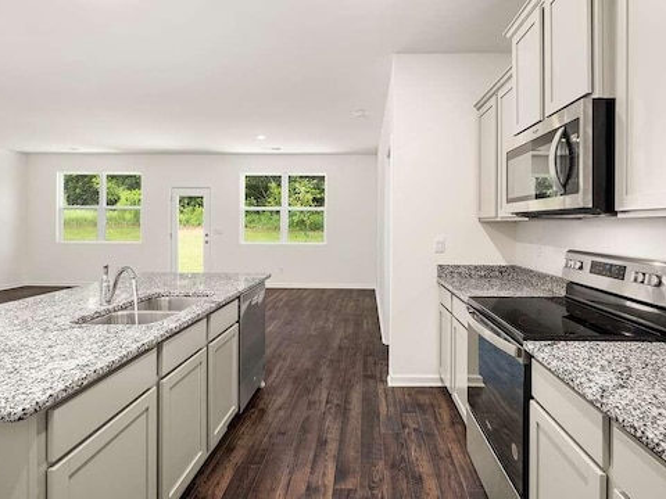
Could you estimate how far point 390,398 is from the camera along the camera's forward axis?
3192mm

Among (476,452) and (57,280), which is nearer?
(476,452)

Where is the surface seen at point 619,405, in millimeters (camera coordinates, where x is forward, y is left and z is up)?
(950, -646, -352)

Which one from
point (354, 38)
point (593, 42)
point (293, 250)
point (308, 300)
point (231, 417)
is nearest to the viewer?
point (593, 42)

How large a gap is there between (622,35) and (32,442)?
6.71ft

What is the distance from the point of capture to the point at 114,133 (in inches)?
279

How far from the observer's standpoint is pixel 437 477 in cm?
217

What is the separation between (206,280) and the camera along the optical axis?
10.6ft

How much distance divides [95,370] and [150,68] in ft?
11.7

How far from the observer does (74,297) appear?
2.49 m

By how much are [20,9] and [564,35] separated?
10.9 ft

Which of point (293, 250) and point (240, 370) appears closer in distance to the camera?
point (240, 370)

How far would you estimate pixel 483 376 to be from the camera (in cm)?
201

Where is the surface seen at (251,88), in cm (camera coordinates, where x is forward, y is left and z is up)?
(459, 82, 166)

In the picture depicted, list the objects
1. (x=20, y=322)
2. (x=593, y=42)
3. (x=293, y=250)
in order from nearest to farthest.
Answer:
(x=593, y=42) < (x=20, y=322) < (x=293, y=250)

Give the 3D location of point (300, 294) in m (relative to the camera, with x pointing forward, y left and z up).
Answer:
(8.06, 0.58, -0.82)

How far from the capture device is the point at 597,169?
1.47 metres

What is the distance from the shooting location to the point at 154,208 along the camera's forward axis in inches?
355

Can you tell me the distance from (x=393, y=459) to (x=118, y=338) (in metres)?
1.54

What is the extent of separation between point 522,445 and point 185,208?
8469mm

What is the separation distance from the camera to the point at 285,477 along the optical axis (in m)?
2.21

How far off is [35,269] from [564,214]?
10.3 metres
